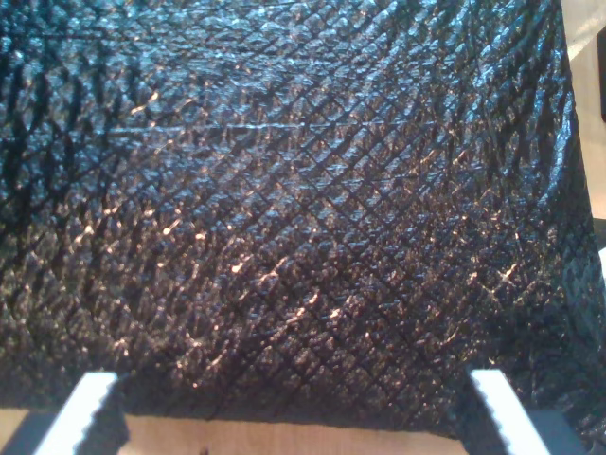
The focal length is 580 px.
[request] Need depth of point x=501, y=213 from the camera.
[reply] 225 mm
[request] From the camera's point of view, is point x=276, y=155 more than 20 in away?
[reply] nope
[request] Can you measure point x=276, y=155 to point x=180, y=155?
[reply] 35 mm
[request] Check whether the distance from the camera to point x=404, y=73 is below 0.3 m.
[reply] yep
